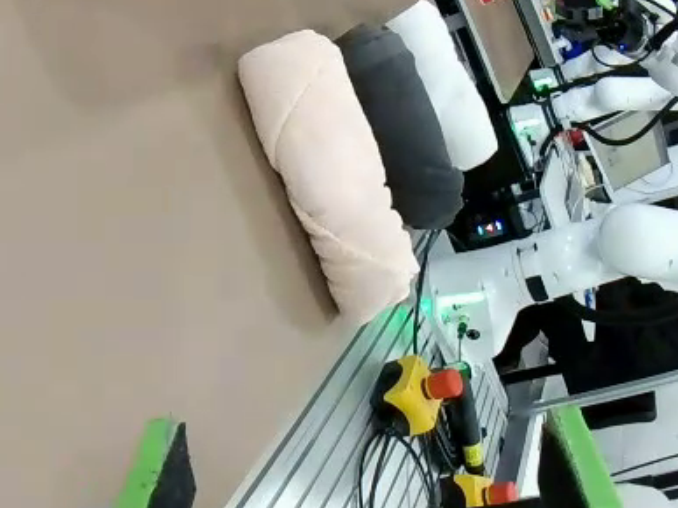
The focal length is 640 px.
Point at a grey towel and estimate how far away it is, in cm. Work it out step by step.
Position in the image: (424, 183)
Edges: (370, 27), (441, 226)
Size in the image = sqrt((441 - 370)**2 + (226 - 27)**2) = 211 px
Actual size ~ 20.6 cm
Depth = focal length * actual size / size in the image = 640 * 20.6 / 211 = 62.5 cm
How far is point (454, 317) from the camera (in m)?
1.008
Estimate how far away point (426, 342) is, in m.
0.966
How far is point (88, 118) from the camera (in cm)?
32.2
